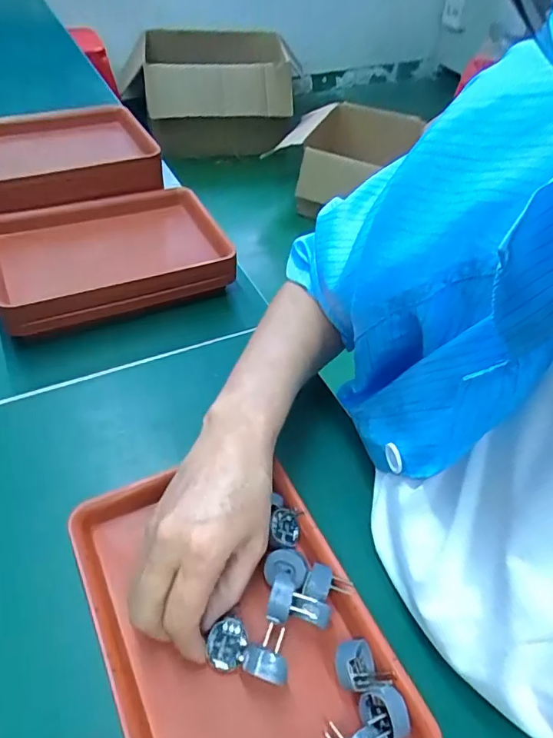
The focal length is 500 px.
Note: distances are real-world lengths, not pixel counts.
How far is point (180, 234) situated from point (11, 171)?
256 millimetres

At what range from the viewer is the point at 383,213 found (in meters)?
0.274

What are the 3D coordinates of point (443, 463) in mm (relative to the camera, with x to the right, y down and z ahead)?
(96, 54, 286)

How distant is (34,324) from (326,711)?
39.4cm

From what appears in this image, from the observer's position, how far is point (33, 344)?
1.580ft

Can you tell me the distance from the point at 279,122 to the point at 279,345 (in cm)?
229.6

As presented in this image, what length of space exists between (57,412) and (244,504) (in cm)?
21.8

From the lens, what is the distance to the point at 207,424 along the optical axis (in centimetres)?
34.8

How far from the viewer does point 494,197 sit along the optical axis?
0.751 feet

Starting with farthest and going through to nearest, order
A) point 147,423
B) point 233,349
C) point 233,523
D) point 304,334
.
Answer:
point 233,349 → point 147,423 → point 304,334 → point 233,523

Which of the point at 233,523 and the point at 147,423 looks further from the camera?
the point at 147,423

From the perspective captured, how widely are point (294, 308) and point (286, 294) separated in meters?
0.025

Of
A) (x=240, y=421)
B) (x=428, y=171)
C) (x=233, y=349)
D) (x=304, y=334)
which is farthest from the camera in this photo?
(x=233, y=349)

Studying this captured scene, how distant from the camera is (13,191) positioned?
0.526 metres

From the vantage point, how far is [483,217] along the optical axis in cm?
23.3

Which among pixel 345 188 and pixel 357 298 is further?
pixel 345 188

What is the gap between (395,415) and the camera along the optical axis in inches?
13.20

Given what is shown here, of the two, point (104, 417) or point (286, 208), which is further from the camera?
point (286, 208)

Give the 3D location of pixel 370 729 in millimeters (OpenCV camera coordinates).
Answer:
(52, 197, 274)

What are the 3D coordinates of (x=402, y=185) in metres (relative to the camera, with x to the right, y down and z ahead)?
(0.067, -0.097, 0.264)

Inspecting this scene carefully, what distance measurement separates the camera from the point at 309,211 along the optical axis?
1.932 m

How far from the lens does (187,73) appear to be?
2000mm

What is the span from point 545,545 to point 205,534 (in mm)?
179
